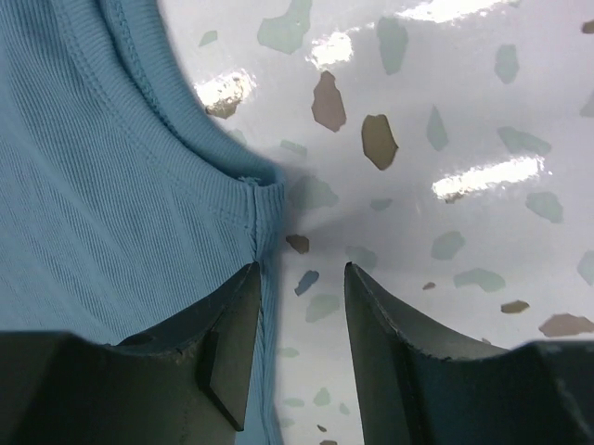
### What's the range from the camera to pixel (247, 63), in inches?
That's 5.2 in.

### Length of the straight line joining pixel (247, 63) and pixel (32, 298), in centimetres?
About 18.6 cm.

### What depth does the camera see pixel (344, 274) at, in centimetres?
Looks like 15.0 cm.

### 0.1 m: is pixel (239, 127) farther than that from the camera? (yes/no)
Yes

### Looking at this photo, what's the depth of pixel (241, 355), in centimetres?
It's 10.5 cm away.

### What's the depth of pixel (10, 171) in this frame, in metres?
Around 0.174 m.

